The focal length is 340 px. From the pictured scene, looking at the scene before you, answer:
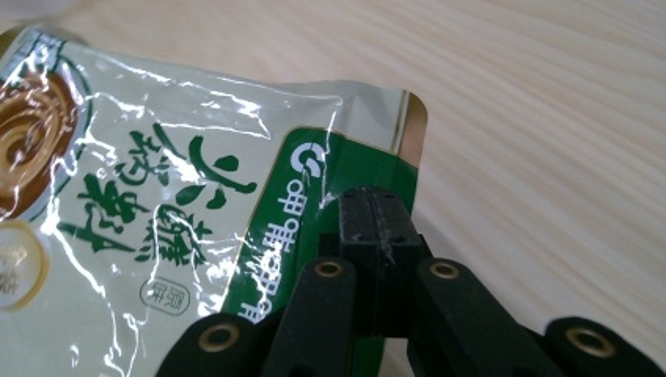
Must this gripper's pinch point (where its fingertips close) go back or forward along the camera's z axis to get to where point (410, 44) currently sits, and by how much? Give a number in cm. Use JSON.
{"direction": "forward", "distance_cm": 3.1}

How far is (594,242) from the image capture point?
107 mm

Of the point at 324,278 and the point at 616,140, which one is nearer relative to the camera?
the point at 324,278

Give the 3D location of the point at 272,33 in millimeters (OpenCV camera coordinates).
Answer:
(-27, -69, 152)

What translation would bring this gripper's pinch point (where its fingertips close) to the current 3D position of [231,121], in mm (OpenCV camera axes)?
(-43, -29, 3)

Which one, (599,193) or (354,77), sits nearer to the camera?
(599,193)

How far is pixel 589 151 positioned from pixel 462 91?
0.160 ft

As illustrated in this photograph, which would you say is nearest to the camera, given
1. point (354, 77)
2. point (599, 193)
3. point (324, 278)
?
point (324, 278)

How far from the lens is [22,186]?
106 millimetres

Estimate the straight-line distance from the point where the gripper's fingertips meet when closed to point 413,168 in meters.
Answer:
0.022

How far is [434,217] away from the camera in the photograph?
0.113m

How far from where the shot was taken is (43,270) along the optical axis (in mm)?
92

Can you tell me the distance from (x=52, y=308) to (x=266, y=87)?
0.091 meters

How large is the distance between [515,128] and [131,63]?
0.486 feet

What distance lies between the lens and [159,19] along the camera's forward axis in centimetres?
16.0

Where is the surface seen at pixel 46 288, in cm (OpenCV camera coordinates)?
(-7.7, 2.7, 9.1)

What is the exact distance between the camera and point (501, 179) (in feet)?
0.384

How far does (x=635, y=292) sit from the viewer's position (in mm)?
100

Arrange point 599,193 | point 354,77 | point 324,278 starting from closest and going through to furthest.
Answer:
point 324,278 < point 599,193 < point 354,77

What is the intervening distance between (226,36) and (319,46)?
0.140 feet

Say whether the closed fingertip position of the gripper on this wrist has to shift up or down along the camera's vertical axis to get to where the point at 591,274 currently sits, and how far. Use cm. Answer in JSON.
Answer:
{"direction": "down", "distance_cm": 2.0}

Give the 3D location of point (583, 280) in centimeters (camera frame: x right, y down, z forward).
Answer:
(7.6, 2.8, 10.3)

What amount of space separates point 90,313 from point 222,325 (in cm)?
5.3

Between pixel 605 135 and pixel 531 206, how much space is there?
0.041m

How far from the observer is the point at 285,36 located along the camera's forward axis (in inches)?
5.92

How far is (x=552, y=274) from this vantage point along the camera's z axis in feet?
0.341

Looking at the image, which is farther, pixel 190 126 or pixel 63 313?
pixel 190 126
